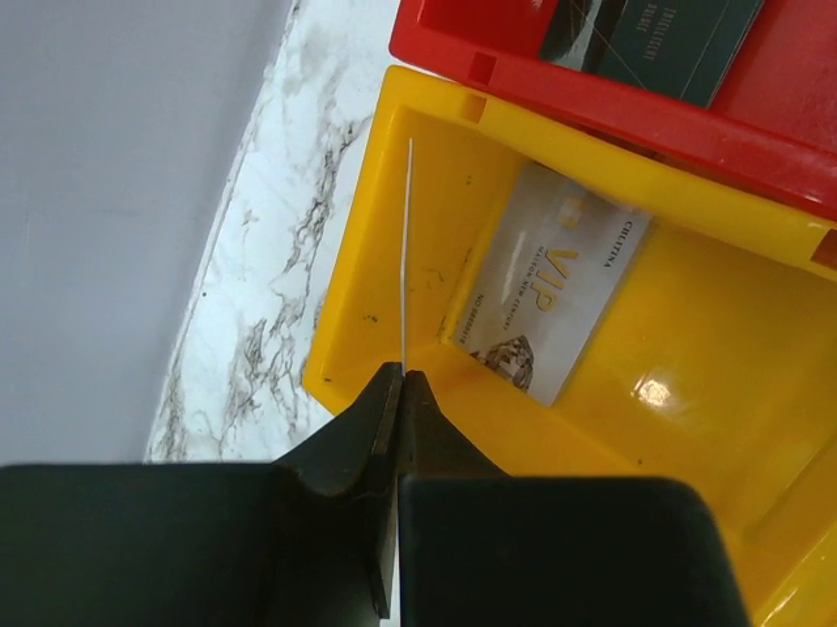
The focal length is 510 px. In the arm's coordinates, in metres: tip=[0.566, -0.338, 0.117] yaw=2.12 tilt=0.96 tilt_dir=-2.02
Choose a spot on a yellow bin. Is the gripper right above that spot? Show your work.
Yellow bin: at (360, 289)
Where the gripper would land: (527, 346)
Offset right in the picture ≈ -0.035 m
Offset up in the picture ≈ 0.026 m
Picture right, in the arm's axes = (cos(yaw), sin(yaw)) = (cos(2.12), sin(2.12)) = (-0.522, 0.853)
Picture up, in the arm's axes = (-sin(yaw), cos(yaw)) = (-0.853, -0.522)
Move = offset right × picture right + offset up × picture up = -0.035 × (-0.522, 0.853) + 0.026 × (-0.853, -0.522) = (-0.004, -0.043) m
Goal = tip + move = (0.566, -0.338) + (-0.004, -0.043) = (0.562, -0.381) m
Length of the move = √((-0.004)² + (-0.043)²) = 0.043 m
Lined up (within 0.02 m)? 0.043 ≥ 0.02, so no
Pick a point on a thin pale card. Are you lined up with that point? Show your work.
Thin pale card: at (404, 272)
Where the gripper would land: (527, 346)
Offset right in the picture ≈ -0.029 m
Offset up in the picture ≈ 0.032 m
Picture right, in the arm's axes = (cos(yaw), sin(yaw)) = (cos(2.12), sin(2.12)) = (-0.522, 0.853)
Picture up, in the arm's axes = (-sin(yaw), cos(yaw)) = (-0.853, -0.522)
Move = offset right × picture right + offset up × picture up = -0.029 × (-0.522, 0.853) + 0.032 × (-0.853, -0.522) = (-0.012, -0.041) m
Goal = tip + move = (0.566, -0.338) + (-0.012, -0.041) = (0.554, -0.379) m
Length of the move = √((-0.012)² + (-0.041)²) = 0.043 m
Lined up (within 0.02 m)? 0.043 ≥ 0.02, so no
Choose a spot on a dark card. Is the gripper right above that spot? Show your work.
Dark card: at (654, 39)
Where the gripper would land: (527, 346)
Offset right in the picture ≈ 0.048 m
Offset up in the picture ≈ 0.107 m
Picture right, in the arm's axes = (cos(yaw), sin(yaw)) = (cos(2.12), sin(2.12)) = (-0.522, 0.853)
Picture up, in the arm's axes = (-sin(yaw), cos(yaw)) = (-0.853, -0.522)
Move = offset right × picture right + offset up × picture up = 0.048 × (-0.522, 0.853) + 0.107 × (-0.853, -0.522) = (-0.116, -0.015) m
Goal = tip + move = (0.566, -0.338) + (-0.116, -0.015) = (0.450, -0.353) m
Length of the move = √((-0.116)² + (-0.015)²) = 0.117 m
Lined up (within 0.02 m)? 0.117 ≥ 0.02, so no
